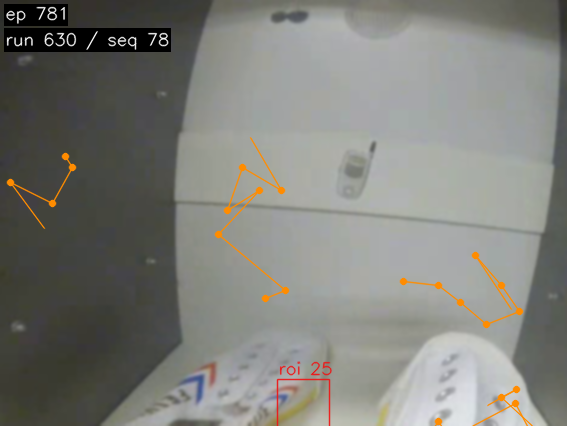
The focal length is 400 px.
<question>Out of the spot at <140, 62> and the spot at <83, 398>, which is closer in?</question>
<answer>spot at <83, 398></answer>
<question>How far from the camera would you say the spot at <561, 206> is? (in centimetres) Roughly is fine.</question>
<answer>28</answer>
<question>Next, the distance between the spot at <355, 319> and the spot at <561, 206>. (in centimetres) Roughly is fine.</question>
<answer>22</answer>
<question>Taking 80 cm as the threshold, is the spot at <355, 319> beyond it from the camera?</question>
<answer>no</answer>
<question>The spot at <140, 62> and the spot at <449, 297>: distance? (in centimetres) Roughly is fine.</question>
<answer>35</answer>
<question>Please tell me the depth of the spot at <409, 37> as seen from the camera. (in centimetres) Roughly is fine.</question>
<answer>33</answer>
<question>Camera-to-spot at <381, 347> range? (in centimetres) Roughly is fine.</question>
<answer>35</answer>
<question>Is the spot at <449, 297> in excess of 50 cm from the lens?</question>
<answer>no</answer>
